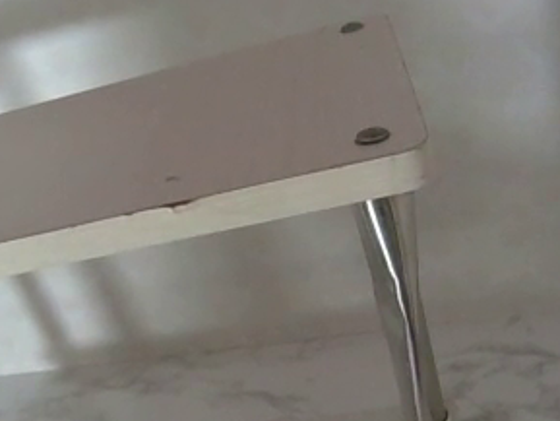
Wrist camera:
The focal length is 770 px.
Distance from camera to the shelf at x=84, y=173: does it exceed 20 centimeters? Yes
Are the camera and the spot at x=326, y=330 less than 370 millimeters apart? No
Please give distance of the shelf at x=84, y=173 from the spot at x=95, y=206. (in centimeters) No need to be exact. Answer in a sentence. The direct distance between the shelf at x=84, y=173 and the spot at x=95, y=206 works out to 4 centimeters.
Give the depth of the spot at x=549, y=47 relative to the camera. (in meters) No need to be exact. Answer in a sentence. The range from the camera to the spot at x=549, y=47 is 0.61 meters.
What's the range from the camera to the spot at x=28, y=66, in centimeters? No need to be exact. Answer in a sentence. The spot at x=28, y=66 lies at roughly 66 centimeters from the camera.
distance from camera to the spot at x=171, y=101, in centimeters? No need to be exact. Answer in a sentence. The spot at x=171, y=101 has a depth from the camera of 39 centimeters.
